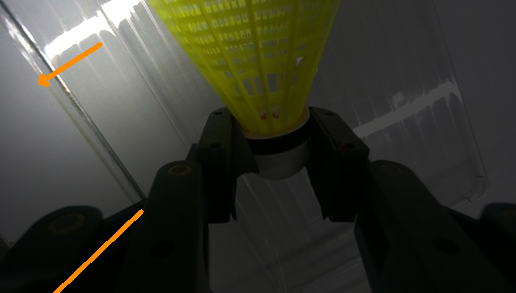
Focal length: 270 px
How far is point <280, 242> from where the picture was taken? 179 mm
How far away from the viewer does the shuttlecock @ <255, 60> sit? 79 mm
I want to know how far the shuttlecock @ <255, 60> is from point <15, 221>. 161 mm
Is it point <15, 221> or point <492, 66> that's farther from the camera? point <492, 66>
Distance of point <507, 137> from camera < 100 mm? no
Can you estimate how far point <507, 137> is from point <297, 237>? 170 mm
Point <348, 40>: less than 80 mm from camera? no
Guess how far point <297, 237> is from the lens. 181 mm
